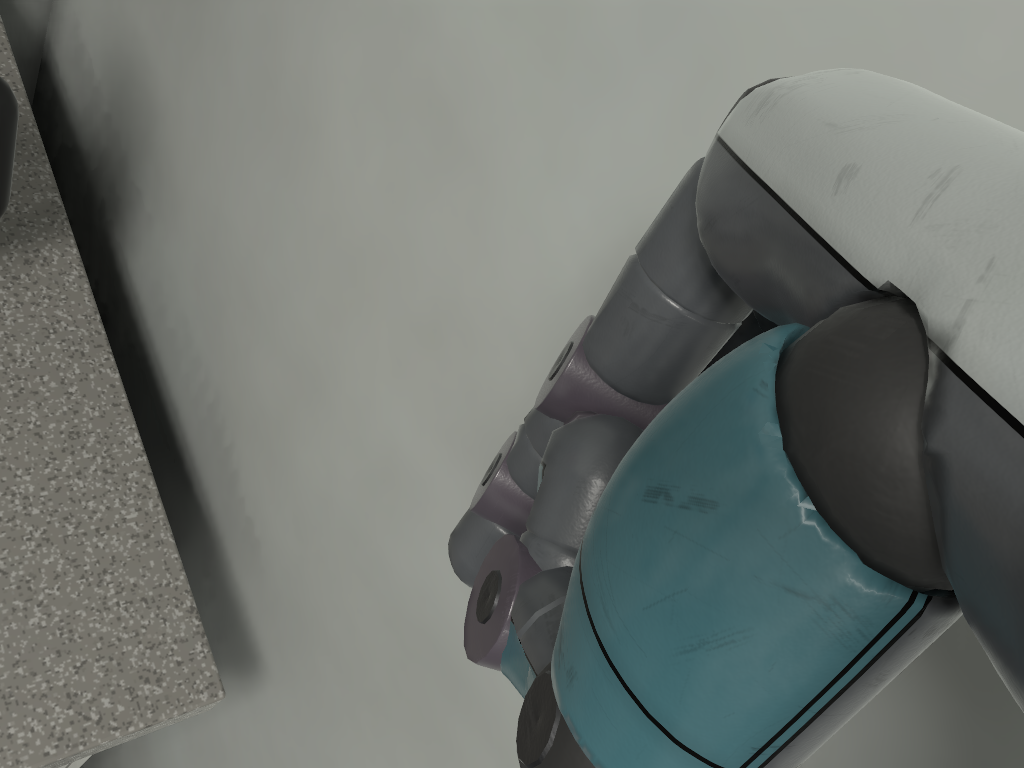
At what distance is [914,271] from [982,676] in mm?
245

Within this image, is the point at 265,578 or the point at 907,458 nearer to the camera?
the point at 907,458

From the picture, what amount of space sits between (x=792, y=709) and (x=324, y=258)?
1.627 feet

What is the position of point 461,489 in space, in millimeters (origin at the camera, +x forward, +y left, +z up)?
(495, 26, -53)

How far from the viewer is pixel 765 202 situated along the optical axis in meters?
0.126

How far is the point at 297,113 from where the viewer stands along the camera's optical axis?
56.4 centimetres

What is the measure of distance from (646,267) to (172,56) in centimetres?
62.1

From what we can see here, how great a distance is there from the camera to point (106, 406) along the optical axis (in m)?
0.686

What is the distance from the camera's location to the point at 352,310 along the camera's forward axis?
0.552m

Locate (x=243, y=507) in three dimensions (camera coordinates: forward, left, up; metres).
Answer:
(0.722, 0.198, -0.091)

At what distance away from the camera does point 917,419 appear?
8.9 centimetres

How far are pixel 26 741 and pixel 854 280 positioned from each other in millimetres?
604

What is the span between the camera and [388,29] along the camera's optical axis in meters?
0.480

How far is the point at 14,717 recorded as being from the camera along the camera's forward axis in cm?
57.1

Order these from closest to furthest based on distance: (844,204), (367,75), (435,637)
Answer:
1. (844,204)
2. (367,75)
3. (435,637)

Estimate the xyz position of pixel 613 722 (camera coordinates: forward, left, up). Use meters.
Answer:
(0.113, -0.012, -0.039)

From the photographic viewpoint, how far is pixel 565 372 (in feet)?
0.589

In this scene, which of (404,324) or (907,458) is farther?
(404,324)

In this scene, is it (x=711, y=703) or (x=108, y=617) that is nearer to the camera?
(x=711, y=703)

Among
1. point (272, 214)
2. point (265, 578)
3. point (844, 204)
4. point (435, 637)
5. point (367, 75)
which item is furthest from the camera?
point (265, 578)

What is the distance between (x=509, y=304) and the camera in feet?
1.449

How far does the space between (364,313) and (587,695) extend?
44.2 cm
